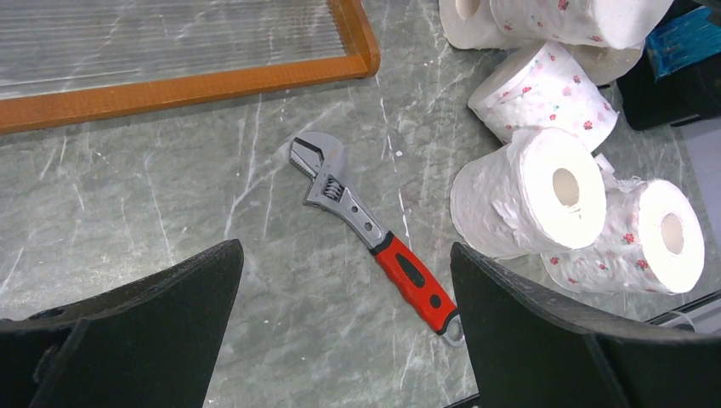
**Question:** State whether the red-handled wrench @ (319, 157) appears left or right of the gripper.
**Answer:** Left

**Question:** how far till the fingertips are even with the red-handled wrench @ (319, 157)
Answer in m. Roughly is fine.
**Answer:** 0.17 m

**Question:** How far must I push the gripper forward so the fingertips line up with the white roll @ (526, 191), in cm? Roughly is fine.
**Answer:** 13 cm

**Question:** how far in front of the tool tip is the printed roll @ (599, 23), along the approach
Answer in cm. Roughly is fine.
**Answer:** 21 cm

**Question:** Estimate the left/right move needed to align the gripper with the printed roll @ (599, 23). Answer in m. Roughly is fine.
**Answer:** 0.19 m right

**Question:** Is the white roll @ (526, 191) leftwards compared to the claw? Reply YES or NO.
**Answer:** NO

